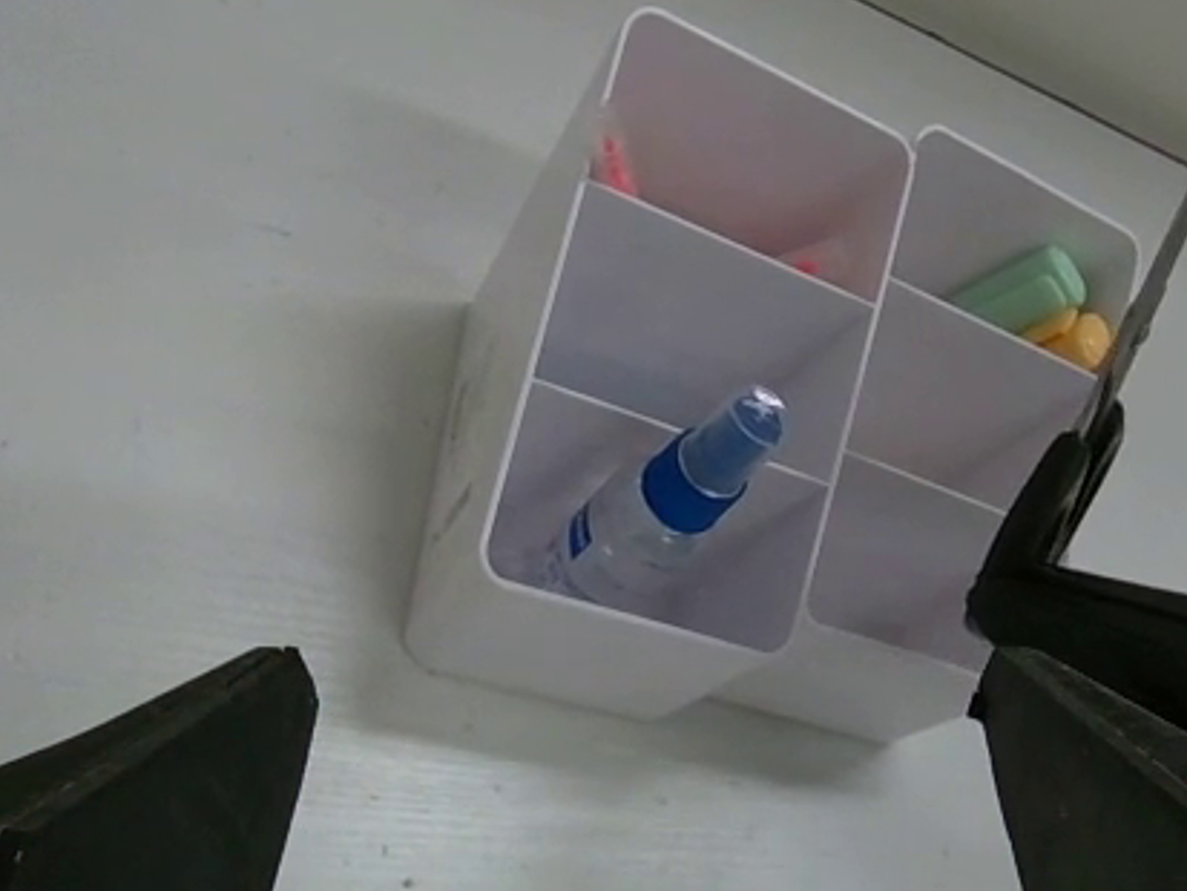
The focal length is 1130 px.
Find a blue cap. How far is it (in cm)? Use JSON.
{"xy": [696, 475], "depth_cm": 26.9}
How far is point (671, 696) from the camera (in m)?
0.345
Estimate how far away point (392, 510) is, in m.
0.351
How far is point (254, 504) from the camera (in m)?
0.330
